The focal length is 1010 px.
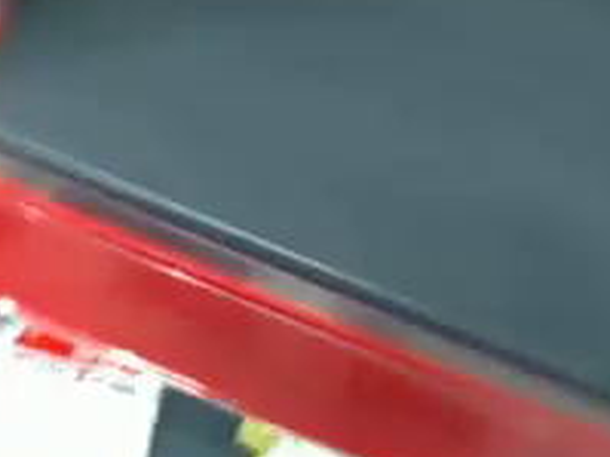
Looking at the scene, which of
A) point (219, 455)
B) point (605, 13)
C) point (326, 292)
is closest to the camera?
point (326, 292)

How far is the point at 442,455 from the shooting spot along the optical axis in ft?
0.88

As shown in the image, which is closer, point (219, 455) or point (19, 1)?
point (19, 1)

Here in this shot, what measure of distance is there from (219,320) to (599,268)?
0.339ft

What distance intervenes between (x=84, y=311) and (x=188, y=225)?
0.04 m

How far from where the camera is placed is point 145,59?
297 millimetres

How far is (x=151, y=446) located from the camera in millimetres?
656

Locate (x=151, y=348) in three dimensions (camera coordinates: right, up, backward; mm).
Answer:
(-42, -33, -276)

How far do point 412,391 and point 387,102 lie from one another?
0.290ft

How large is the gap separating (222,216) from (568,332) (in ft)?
0.31

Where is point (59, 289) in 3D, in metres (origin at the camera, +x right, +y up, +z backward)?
(-0.067, -0.017, -0.276)

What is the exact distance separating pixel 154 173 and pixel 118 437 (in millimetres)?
402

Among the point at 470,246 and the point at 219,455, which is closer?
the point at 470,246

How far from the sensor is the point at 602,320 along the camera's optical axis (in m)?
0.27

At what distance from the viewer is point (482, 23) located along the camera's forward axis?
327mm

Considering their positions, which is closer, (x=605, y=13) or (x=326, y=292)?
(x=326, y=292)

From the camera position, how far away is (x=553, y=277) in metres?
0.28

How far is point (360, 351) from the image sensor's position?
0.847 feet

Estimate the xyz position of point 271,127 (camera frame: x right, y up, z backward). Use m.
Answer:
(-0.009, 0.028, -0.289)

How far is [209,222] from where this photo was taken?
26.8 centimetres

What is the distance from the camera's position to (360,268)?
26.7 centimetres

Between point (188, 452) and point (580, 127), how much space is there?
0.42 meters

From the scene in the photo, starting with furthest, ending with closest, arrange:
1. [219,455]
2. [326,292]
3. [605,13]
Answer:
1. [219,455]
2. [605,13]
3. [326,292]
